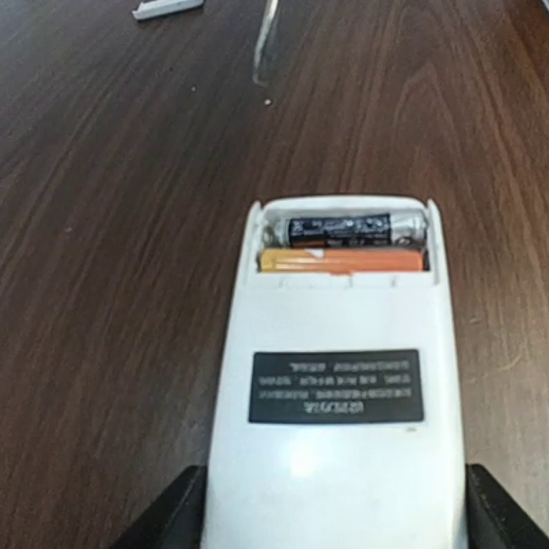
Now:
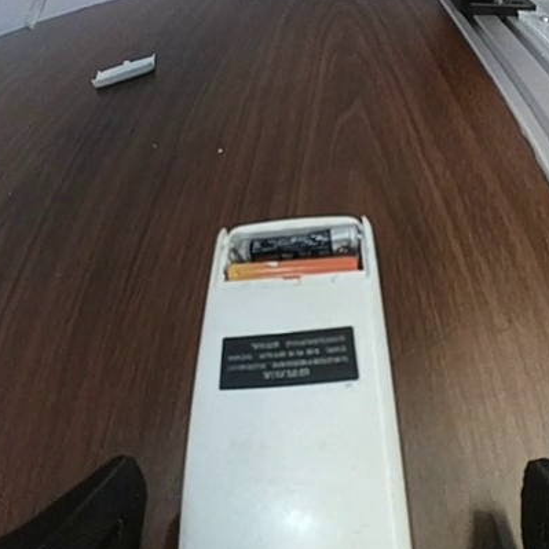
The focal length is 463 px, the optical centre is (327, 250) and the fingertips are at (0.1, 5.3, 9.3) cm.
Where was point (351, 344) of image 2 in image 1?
[416, 373]
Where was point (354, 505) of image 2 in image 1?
out of view
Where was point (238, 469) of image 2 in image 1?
[270, 529]
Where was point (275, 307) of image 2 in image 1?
[321, 315]
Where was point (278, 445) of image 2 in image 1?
[316, 500]
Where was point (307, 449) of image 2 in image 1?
[356, 509]
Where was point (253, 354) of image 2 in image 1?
[292, 377]
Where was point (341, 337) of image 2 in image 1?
[404, 363]
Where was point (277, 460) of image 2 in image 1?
[318, 521]
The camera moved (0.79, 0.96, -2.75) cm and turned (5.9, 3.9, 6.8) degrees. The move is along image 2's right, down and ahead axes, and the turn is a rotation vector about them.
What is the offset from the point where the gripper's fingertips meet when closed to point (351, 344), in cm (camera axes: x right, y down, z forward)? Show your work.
Same point in image 1: (416, 373)
Lens distortion: small
Without the rotation = (416, 373) rotated by (-5.9, -3.9, -6.8) degrees = (403, 414)
Disparity in y = 414 - 344 = 70 px
Pixels from centre = 414 - 250 = 164 px
Depth = (focal length * move down - pixels from centre * move ahead) / disparity = (463 * 0.96 - 164 * (-2.75)) / 70 = (444.48 - (-451)) / 70 = 895.48 / 70 = 12.8 cm
Right of the camera = (x - centre x) * depth / focal length = (351 - 327) * 12.8 / 463 = 0.7 cm
Down from the camera = (y - centre y) * depth / focal length = (344 - 250) * 12.8 / 463 = 2.6 cm
From the fingertips = (right, down, depth) - fingertips = (0.7, 2.6, 12.8) - (0.1, 5.3, 9.3) = (0.6, -2.7, 3.5) cm
If I closed now, would that point be between the fingertips? no
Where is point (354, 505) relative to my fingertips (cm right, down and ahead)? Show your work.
Same point in image 1: out of view, so can't triangulate
Depth: about 9.2 cm
Right of the camera: about 0.6 cm
Down from the camera: about 5.7 cm
From the fingertips = (right, down, depth) - fingertips = (0.6, 5.7, 9.2) - (0.1, 5.3, 9.3) = (0.5, 0.4, -0.1) cm
If I closed now, would that point be between the fingertips? yes
